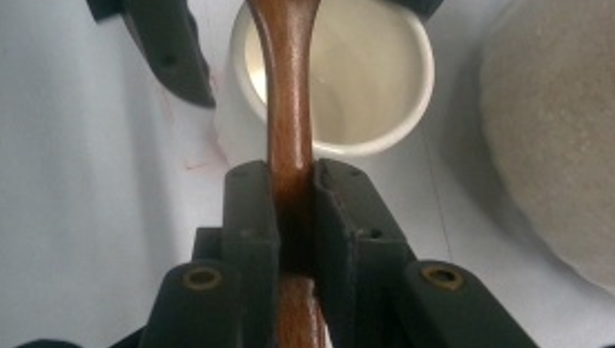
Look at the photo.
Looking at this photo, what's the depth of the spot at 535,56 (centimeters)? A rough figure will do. Approximately 19 centimeters.
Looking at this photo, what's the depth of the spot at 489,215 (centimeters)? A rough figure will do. Approximately 23 centimeters.
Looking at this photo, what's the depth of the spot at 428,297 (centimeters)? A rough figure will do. Approximately 7 centimeters.
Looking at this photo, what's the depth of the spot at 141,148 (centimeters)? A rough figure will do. Approximately 19 centimeters.
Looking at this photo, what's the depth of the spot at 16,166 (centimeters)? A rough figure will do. Approximately 18 centimeters.
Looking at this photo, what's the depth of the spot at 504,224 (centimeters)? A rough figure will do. Approximately 23 centimeters.
